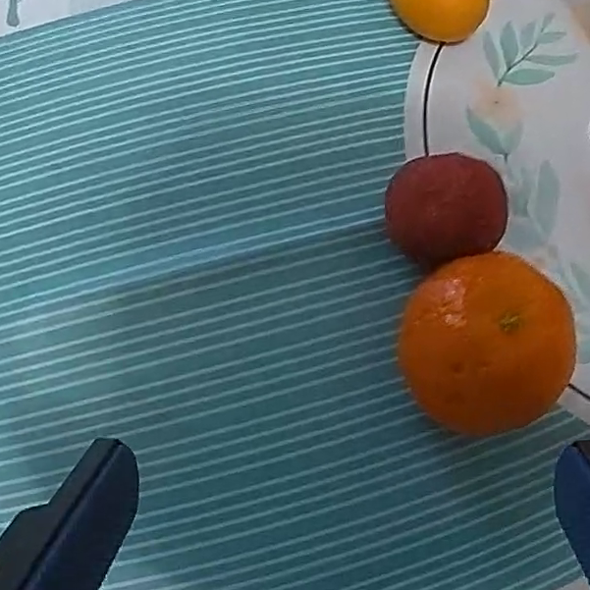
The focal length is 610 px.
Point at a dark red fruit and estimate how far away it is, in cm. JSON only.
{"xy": [443, 200], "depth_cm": 14.9}
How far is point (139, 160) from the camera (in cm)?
17.6
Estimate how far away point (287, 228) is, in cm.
17.4
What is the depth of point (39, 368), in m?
0.153
